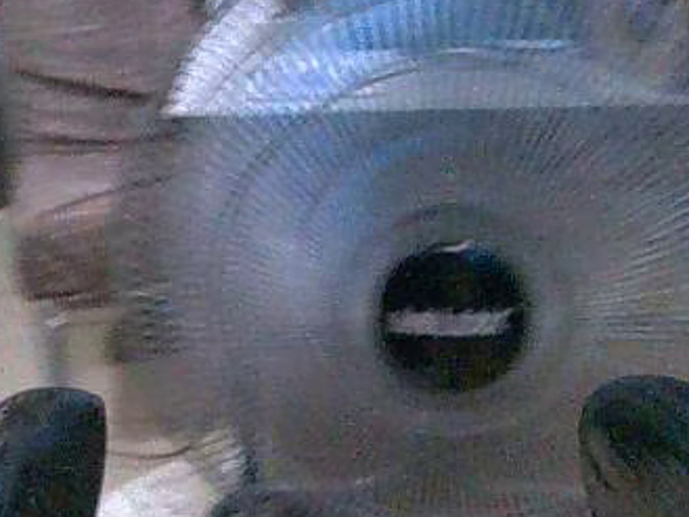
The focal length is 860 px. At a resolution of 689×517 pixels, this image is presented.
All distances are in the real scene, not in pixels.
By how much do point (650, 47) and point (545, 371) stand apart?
19.2 cm

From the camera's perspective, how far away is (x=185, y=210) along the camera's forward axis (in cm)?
53.8

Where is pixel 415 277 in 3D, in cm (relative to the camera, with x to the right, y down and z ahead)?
(4.0, 1.2, 50.4)

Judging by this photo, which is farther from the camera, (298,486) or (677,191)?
(298,486)

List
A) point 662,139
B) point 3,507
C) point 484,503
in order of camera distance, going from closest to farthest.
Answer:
point 3,507, point 662,139, point 484,503

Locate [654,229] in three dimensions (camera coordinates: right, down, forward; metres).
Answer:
(0.175, -0.016, 0.504)

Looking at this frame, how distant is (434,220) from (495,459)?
167 mm

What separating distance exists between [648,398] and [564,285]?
42.5cm

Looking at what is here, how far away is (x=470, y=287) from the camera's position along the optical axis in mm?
500

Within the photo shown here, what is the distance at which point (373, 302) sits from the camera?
513 mm

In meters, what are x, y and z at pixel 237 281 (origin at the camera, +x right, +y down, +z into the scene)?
(-0.069, 0.015, 0.543)

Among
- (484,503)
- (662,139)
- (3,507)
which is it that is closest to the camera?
(3,507)

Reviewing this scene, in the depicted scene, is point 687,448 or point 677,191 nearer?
point 687,448

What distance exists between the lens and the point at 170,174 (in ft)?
1.745

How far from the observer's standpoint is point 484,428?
541 mm

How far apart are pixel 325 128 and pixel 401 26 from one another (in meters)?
0.072

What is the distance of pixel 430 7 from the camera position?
510 mm

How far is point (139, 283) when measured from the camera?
545 millimetres

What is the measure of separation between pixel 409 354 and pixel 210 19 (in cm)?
23.3

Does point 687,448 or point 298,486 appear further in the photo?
point 298,486

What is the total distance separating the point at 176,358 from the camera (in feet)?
1.823

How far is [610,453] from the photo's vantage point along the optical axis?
0.096 meters

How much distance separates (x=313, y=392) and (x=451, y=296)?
0.375 ft
